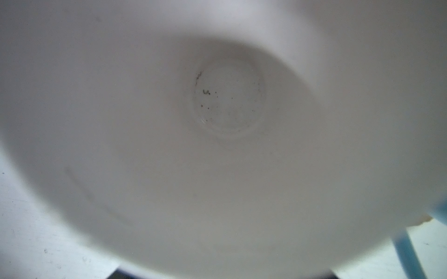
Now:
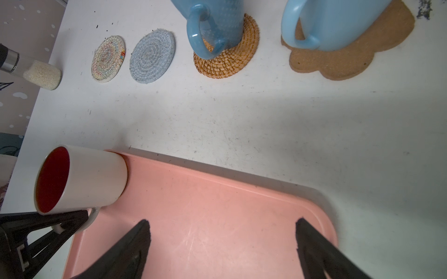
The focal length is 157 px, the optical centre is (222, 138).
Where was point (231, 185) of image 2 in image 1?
out of view
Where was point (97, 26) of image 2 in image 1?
out of view
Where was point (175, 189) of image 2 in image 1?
out of view
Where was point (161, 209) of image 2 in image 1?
out of view
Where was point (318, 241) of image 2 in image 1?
on the gripper
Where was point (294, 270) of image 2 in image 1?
out of view
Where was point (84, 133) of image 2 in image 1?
out of view
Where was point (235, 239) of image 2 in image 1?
out of view
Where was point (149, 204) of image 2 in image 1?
out of view
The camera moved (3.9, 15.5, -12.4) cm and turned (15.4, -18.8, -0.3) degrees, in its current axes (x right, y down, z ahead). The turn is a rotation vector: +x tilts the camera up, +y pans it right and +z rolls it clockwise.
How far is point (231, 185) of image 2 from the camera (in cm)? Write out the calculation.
Match in image 1: out of view, so can't triangulate
Estimated depth ≈ 20.1 cm
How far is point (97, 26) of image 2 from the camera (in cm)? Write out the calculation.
Match in image 1: out of view, so can't triangulate
Estimated depth ≈ 40.9 cm
